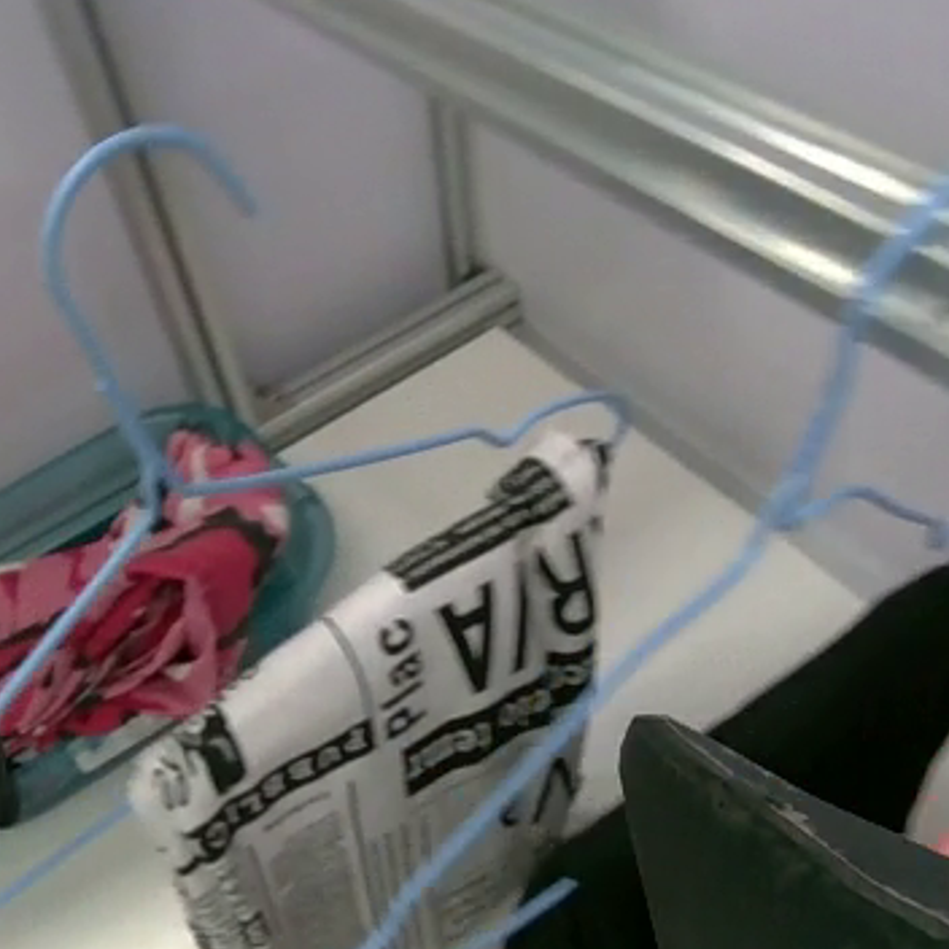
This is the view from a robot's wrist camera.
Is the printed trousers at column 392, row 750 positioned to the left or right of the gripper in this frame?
right
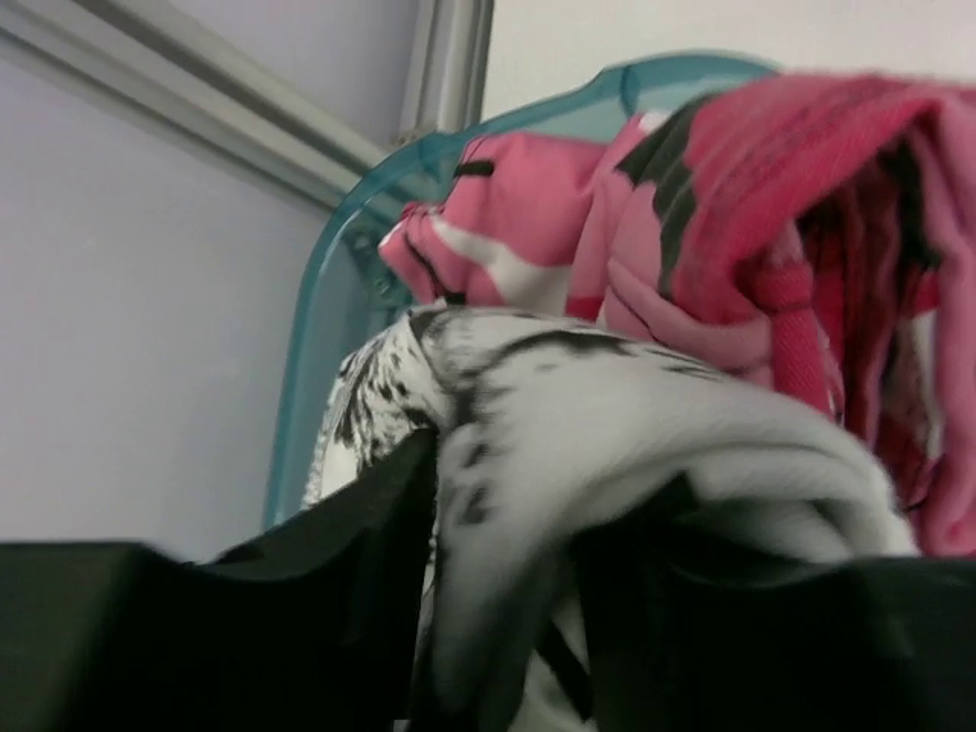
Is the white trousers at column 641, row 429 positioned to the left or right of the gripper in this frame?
right
